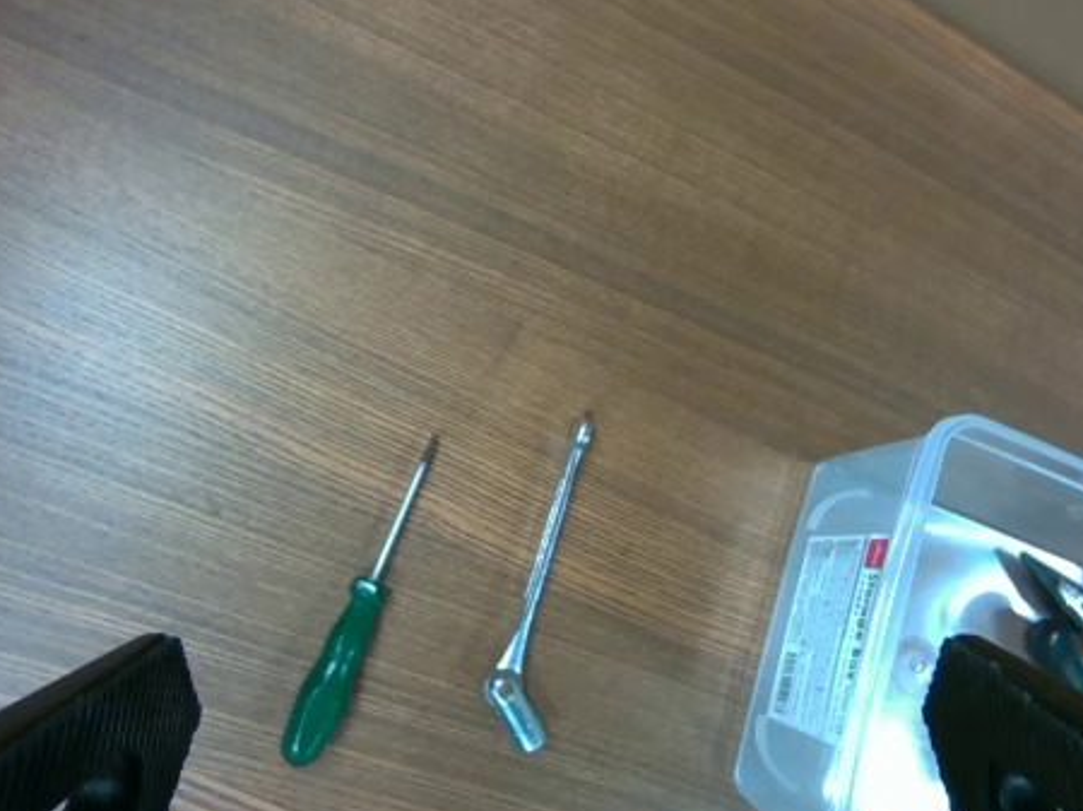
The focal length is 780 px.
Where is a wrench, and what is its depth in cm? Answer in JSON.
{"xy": [504, 691], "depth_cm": 32.5}
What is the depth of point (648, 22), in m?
0.404
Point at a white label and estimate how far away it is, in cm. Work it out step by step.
Pixel: (845, 559)
Edge pixels: (802, 731), (850, 537)
Size in pixels = √((850 − 802)² + (731 − 537)²) = 200 px
Physical size ≈ 7.9 cm
Depth = focal length × physical size ÷ size in pixels = 780 × 7.9 ÷ 200 = 30.8 cm
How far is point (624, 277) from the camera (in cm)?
37.8
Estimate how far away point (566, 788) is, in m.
0.334
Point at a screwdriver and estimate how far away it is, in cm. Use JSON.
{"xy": [321, 703], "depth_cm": 30.4}
